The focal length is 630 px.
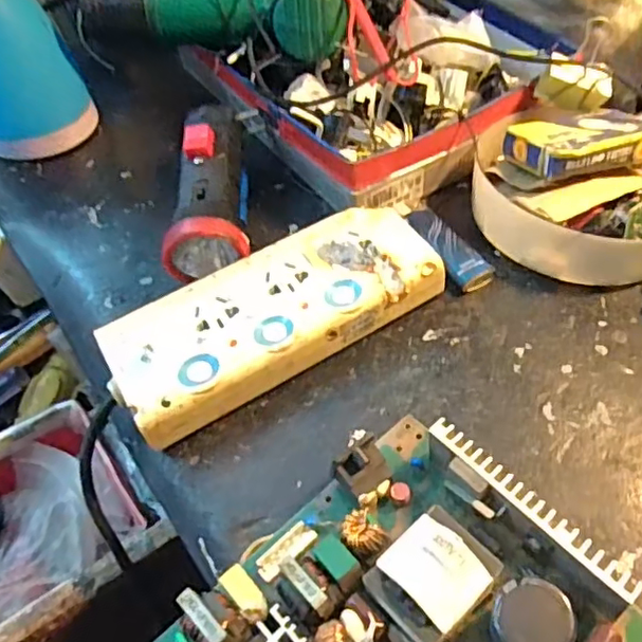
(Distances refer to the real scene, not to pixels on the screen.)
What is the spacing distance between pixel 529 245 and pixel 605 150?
0.069 meters

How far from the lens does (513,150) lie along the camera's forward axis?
1.192 ft

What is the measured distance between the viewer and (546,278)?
0.357m

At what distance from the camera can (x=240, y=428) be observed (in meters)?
0.323

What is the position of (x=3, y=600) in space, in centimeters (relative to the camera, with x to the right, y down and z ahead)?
(-17.6, 15.6, 37.5)

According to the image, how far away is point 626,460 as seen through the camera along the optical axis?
0.918 ft

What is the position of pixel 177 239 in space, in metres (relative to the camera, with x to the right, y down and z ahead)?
(-0.077, -0.044, 0.356)

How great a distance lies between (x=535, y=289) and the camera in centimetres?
35.4

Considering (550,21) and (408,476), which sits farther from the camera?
(550,21)

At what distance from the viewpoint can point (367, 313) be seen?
329 millimetres

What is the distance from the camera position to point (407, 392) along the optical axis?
320 millimetres

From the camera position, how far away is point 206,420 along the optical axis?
319mm

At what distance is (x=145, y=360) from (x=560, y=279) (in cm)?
22.7

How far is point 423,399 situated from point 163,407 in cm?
12.5

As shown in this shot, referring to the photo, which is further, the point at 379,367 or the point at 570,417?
the point at 379,367

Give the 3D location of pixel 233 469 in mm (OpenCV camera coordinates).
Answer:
(-41, 71, 311)

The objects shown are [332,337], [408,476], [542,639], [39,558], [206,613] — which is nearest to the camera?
[542,639]

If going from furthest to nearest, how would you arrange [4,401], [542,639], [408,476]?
[4,401] > [408,476] > [542,639]

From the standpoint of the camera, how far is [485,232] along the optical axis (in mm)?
372

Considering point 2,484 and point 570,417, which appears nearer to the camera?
point 570,417

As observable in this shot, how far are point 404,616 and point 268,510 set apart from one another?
0.287 feet

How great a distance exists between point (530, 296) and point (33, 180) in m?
0.353

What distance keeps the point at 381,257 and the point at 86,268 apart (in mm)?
194
